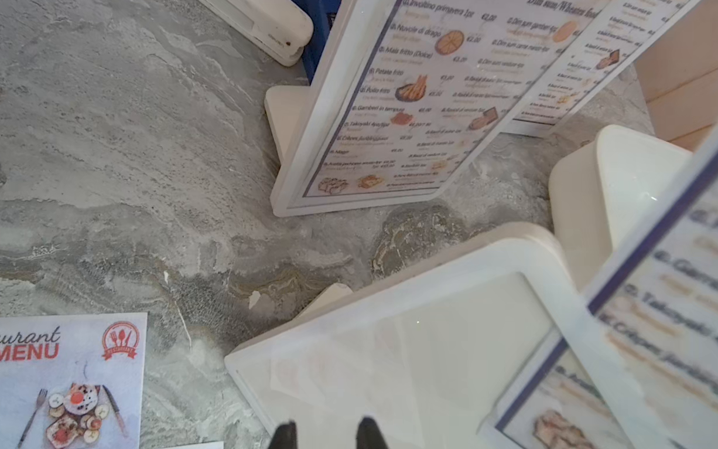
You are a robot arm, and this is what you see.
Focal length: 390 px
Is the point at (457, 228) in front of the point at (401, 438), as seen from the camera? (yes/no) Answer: No.
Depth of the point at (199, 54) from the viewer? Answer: 302 mm.
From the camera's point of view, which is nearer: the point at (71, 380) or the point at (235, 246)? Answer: The point at (71, 380).
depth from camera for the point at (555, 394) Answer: 115 mm.
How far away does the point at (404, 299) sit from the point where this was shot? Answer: 141 mm.
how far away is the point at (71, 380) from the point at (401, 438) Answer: 192 mm.
